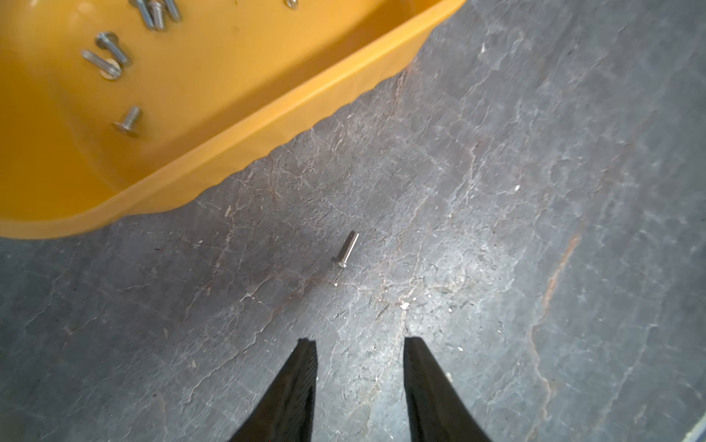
Are my fingertips within 80 mm of the pinched screw near (106, 39)? Format: JSON Answer: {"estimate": false}
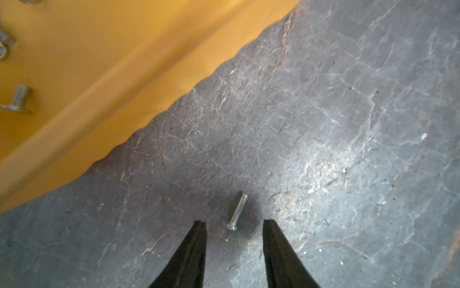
Are my fingertips within 200 mm of the shallow yellow-orange plastic storage box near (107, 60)? Format: JSON Answer: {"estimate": true}
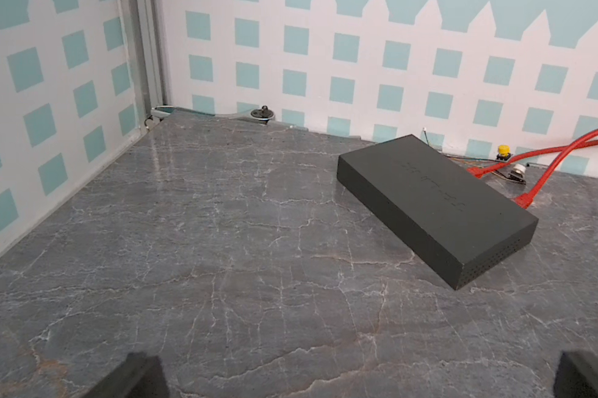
Are my fingertips within 500 mm of the black box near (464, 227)? Format: JSON Answer: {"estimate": true}
